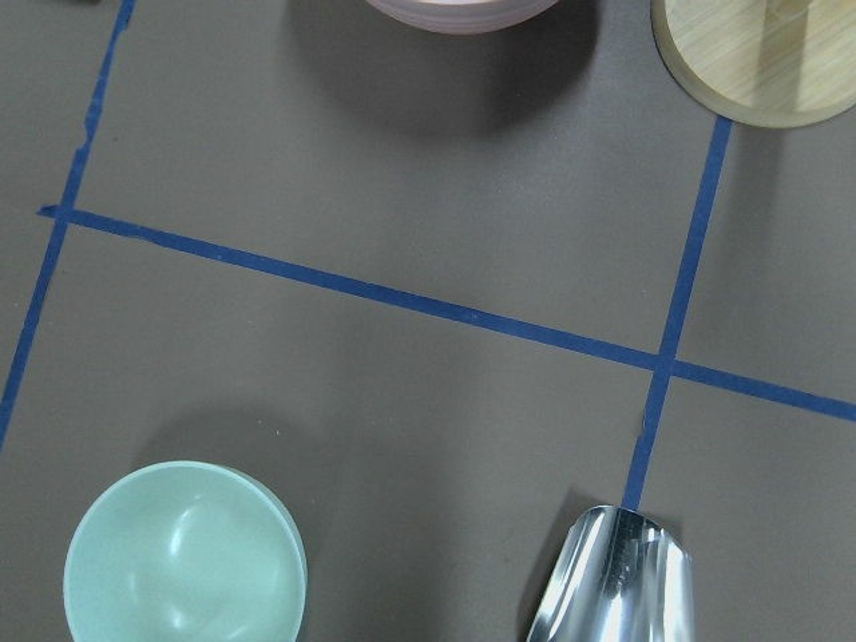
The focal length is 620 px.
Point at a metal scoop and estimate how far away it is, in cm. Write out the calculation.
Pixel: (615, 587)
Opposite edges: (551, 573), (692, 573)
Apparent size = 692 - 551 = 141 px
Real size ~ 8.1 cm
Depth = focal length * real size / apparent size = 620 * 8.1 / 141 = 35.6 cm
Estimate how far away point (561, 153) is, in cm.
39.0
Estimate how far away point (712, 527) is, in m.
0.367
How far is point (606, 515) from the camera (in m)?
0.363
